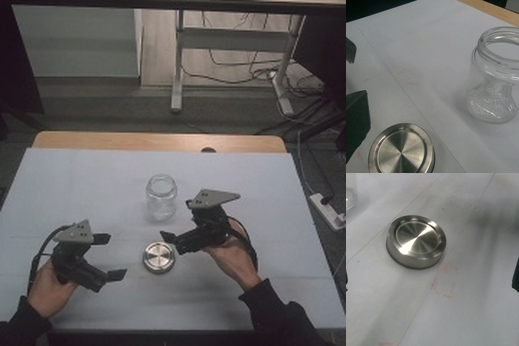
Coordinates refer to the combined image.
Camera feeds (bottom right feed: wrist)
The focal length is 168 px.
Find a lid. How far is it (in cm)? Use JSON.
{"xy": [415, 241], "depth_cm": 19.8}
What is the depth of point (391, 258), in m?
0.198
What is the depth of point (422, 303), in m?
0.175
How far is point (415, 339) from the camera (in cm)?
15.3
